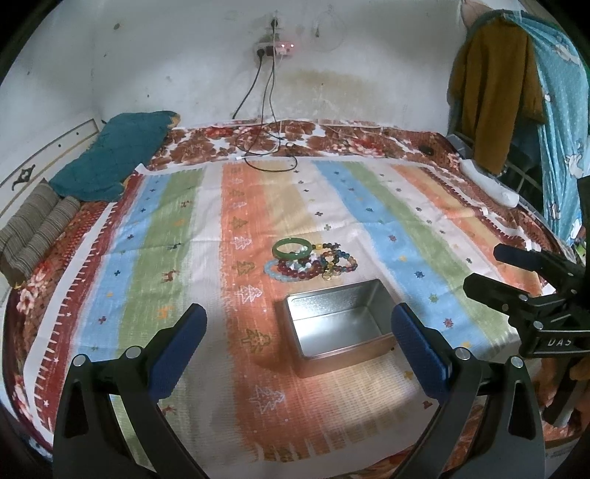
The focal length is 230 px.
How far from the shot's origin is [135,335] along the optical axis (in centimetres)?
25.6

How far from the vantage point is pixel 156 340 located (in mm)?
73

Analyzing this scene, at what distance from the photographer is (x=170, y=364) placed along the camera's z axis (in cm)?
6.9

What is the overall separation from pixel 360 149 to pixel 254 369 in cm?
95.7

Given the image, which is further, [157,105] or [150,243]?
[157,105]

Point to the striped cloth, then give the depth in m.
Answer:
(184, 258), 0.388 m

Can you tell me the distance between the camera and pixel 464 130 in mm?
992

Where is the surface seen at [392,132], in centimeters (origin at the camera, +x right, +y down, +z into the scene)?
(52.2, -61.8, 108.1)

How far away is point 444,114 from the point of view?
1.073 meters

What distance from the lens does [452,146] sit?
3.416 feet

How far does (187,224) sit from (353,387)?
0.448 meters

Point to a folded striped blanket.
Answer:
(33, 228)

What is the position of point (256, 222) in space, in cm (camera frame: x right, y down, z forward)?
(-9.2, -4.5, 49.1)

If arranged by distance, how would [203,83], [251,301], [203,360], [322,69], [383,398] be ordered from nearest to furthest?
1. [383,398]
2. [203,360]
3. [251,301]
4. [203,83]
5. [322,69]

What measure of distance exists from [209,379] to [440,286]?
43.0 centimetres

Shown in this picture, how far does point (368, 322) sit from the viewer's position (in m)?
0.320

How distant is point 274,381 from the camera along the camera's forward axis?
0.244m

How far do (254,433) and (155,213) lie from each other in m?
0.526

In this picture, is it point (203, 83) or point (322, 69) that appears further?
point (322, 69)

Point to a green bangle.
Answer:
(292, 248)

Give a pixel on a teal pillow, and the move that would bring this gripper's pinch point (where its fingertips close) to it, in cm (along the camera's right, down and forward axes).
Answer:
[114,155], offset (-65.8, -34.9, 43.5)
